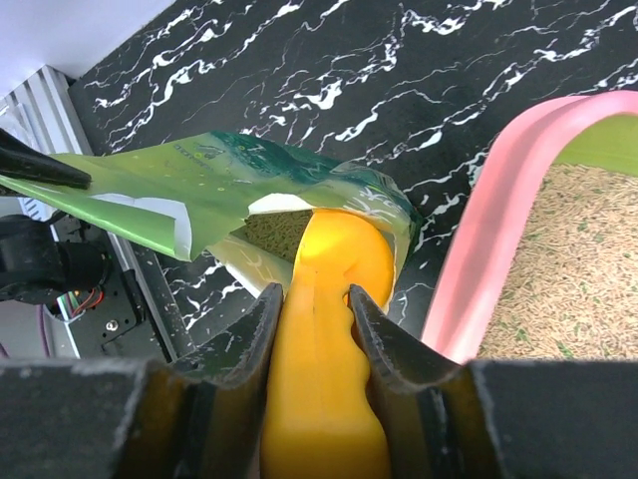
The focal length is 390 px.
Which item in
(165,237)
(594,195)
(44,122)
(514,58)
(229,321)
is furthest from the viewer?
(44,122)

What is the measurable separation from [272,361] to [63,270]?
452mm

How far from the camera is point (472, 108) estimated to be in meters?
0.407

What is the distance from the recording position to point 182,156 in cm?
26.9

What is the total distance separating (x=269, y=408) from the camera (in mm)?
75

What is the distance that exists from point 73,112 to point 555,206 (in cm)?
63.6

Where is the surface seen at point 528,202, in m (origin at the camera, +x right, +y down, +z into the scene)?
(0.137, -0.028, 0.258)

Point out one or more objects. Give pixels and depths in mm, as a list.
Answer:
- litter box [498,239]: 263 mm
- yellow-orange scoop [334,299]: 122 mm

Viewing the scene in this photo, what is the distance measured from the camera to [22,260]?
15.52 inches

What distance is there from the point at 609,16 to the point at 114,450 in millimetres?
514

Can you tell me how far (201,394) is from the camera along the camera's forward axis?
0.044 meters

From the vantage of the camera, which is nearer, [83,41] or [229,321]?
[229,321]

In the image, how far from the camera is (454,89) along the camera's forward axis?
0.413 meters

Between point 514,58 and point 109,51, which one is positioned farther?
point 109,51

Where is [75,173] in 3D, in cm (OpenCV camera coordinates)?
(-12.1, -3.4, 18.9)

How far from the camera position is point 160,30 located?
1.706 ft

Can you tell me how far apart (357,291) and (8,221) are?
0.436 m

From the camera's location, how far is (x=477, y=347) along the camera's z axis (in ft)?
0.907
